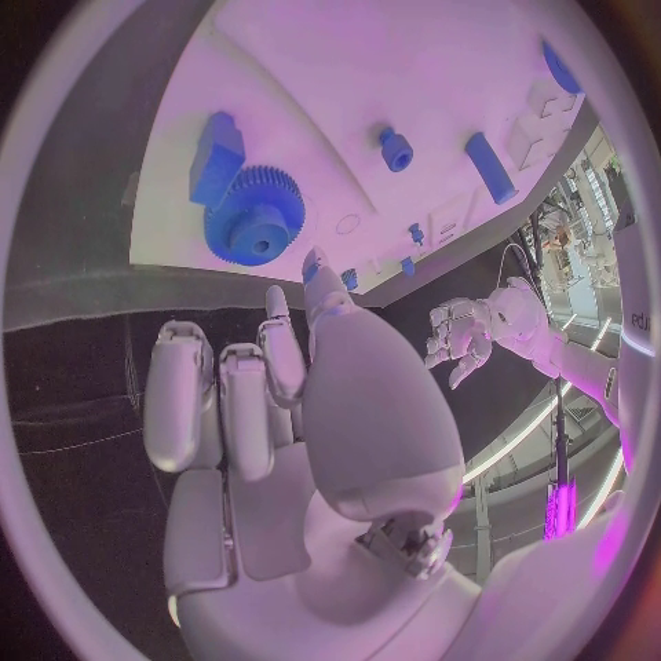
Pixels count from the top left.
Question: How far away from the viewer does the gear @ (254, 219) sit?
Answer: 0.083m

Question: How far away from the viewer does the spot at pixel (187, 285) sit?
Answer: 0.135m

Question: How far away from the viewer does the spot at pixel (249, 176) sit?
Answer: 0.073m

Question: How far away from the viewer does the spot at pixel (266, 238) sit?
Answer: 0.096m

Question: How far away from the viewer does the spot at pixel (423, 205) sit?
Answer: 0.159m

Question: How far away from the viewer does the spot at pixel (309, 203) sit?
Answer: 0.113m

